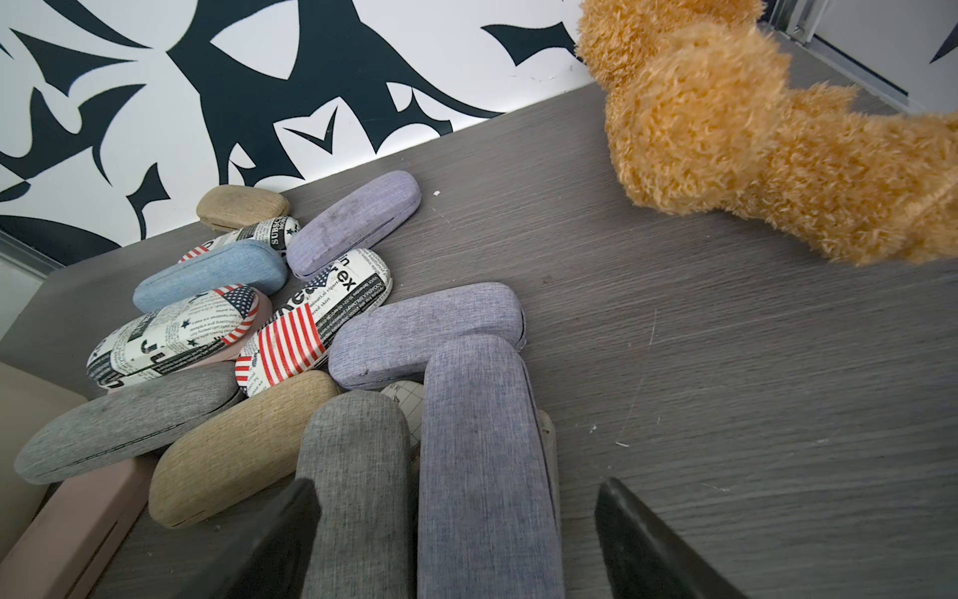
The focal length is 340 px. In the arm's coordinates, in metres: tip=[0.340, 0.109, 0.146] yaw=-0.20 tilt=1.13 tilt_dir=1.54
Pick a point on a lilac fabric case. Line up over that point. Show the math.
Lilac fabric case: pixel (364, 217)
Spot straight below the gripper: (513, 519)
Error right in the picture ~ -0.137 m
Error up in the picture ~ 0.251 m
Picture right, in the arm's axes = (cos(yaw), sin(yaw)) = (cos(-0.20), sin(-0.20)) = (0.980, -0.199)
Picture up, in the arm's axes = (-sin(yaw), cos(yaw)) = (0.199, 0.980)
Move = error right * picture right + error up * picture up = -0.137 * (0.980, -0.199) + 0.251 * (0.199, 0.980) = (-0.084, 0.273) m
Target = tip + move = (0.340, 0.109) + (-0.084, 0.273) = (0.256, 0.382) m
Distance to move = sqrt((-0.084)**2 + 0.273**2) = 0.286 m
Lined up to begin with (within 0.02 m)? 0.286 >= 0.02, so no
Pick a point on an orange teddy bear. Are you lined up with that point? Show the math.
Orange teddy bear: pixel (723, 140)
Spot straight below the gripper: (513, 519)
Error right in the picture ~ 0.110 m
Error up in the picture ~ 0.114 m
Picture right, in the arm's axes = (cos(yaw), sin(yaw)) = (cos(-0.20), sin(-0.20)) = (0.980, -0.199)
Picture up, in the arm's axes = (-sin(yaw), cos(yaw)) = (0.199, 0.980)
Move = error right * picture right + error up * picture up = 0.110 * (0.980, -0.199) + 0.114 * (0.199, 0.980) = (0.130, 0.090) m
Target = tip + move = (0.340, 0.109) + (0.130, 0.090) = (0.470, 0.199) m
Distance to move = sqrt(0.130**2 + 0.090**2) = 0.158 m
Lined up (within 0.02 m)? 0.158 >= 0.02, so no
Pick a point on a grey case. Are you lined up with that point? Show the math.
Grey case: pixel (384, 346)
Spot straight below the gripper: (513, 519)
Error right in the picture ~ -0.093 m
Error up in the picture ~ 0.108 m
Picture right, in the arm's axes = (cos(yaw), sin(yaw)) = (cos(-0.20), sin(-0.20)) = (0.980, -0.199)
Picture up, in the arm's axes = (-sin(yaw), cos(yaw)) = (0.199, 0.980)
Move = error right * picture right + error up * picture up = -0.093 * (0.980, -0.199) + 0.108 * (0.199, 0.980) = (-0.070, 0.124) m
Target = tip + move = (0.340, 0.109) + (-0.070, 0.124) = (0.270, 0.233) m
Distance to move = sqrt((-0.070)**2 + 0.124**2) = 0.142 m
Lined up (within 0.02 m)? 0.142 >= 0.02, so no
